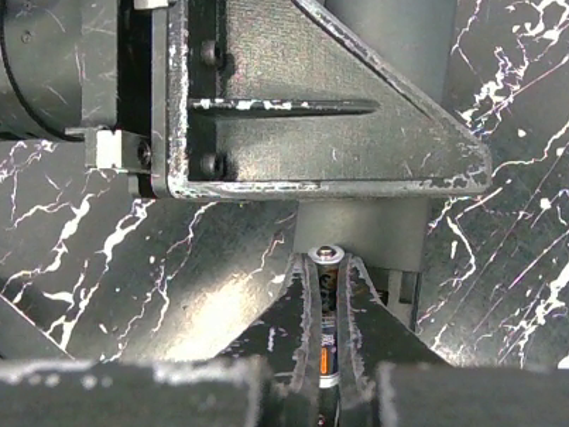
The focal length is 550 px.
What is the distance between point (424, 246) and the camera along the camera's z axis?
0.503 feet

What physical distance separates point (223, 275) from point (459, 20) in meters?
0.236

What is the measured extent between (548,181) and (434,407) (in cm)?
34.5

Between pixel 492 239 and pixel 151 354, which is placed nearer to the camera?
pixel 492 239

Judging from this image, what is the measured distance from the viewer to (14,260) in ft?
1.311

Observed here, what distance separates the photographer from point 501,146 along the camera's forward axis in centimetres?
34.8

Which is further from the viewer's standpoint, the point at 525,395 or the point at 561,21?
the point at 561,21

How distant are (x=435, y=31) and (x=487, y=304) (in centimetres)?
22.7

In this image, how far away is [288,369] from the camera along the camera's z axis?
3.07 inches

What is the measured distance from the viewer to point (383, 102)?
0.470 feet

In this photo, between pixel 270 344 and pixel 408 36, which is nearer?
pixel 270 344

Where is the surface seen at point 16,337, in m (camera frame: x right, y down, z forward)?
(-0.180, 0.083, 0.391)

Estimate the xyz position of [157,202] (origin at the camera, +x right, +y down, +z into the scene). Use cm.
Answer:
(-8.6, -0.7, 38.7)

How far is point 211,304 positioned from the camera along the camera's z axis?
366 millimetres

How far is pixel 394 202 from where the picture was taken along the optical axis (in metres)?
0.150

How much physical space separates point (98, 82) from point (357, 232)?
0.254 feet

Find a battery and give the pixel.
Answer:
(331,323)

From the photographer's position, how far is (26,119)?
0.578ft
